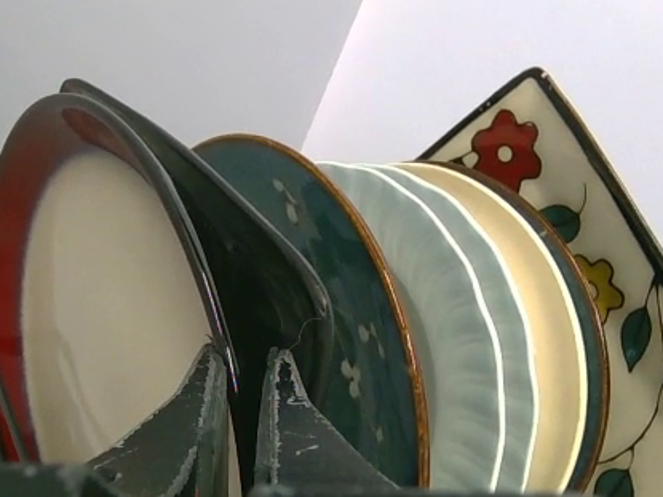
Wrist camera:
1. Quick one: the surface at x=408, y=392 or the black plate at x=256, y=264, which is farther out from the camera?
The surface at x=408, y=392
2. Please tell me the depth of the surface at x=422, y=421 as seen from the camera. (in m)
0.183 meters
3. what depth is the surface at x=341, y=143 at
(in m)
0.855 meters
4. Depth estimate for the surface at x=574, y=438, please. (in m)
0.255 meters
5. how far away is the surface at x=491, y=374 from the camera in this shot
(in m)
0.224 meters
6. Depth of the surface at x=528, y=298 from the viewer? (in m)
0.257 meters
